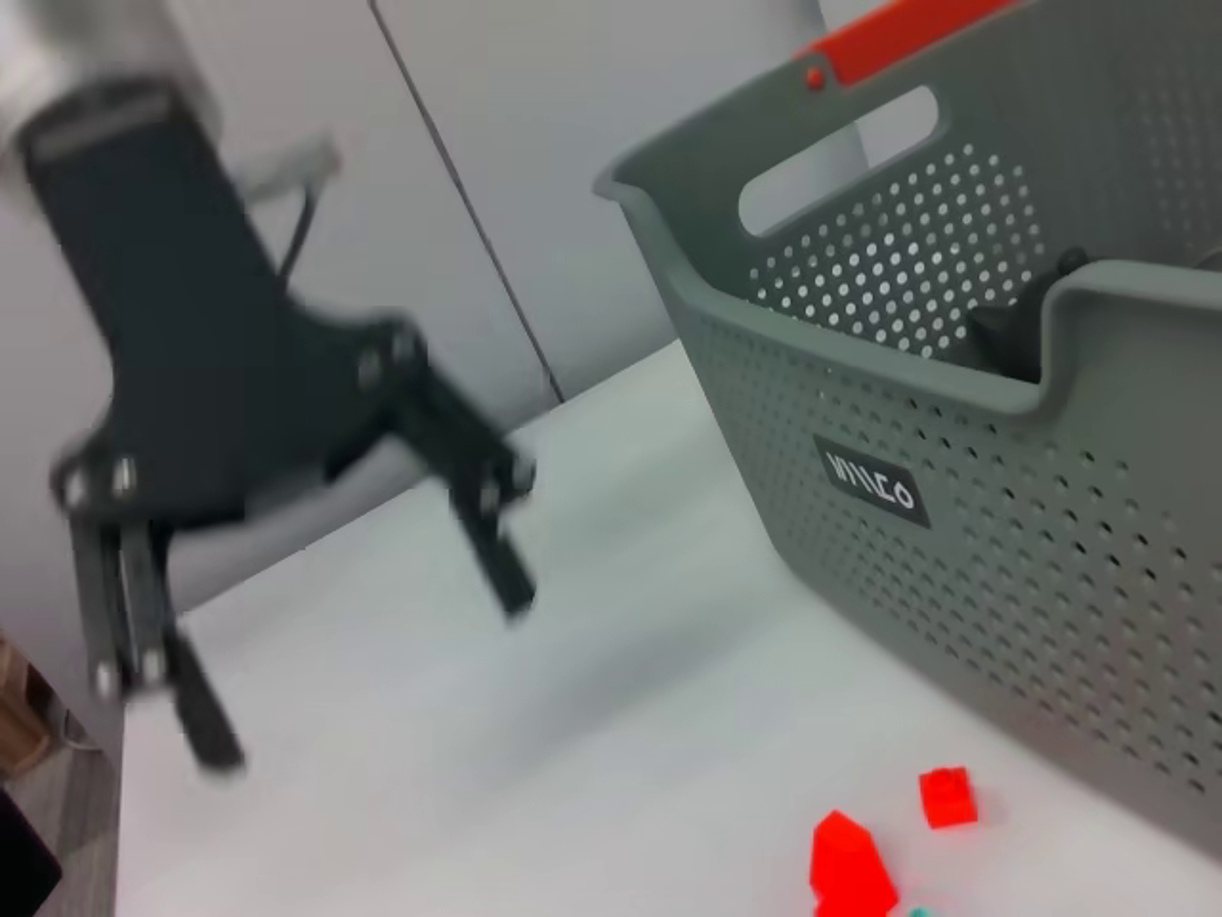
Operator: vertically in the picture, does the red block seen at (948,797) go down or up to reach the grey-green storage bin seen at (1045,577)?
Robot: up
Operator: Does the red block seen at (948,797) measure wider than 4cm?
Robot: no
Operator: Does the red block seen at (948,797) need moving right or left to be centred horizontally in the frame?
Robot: left
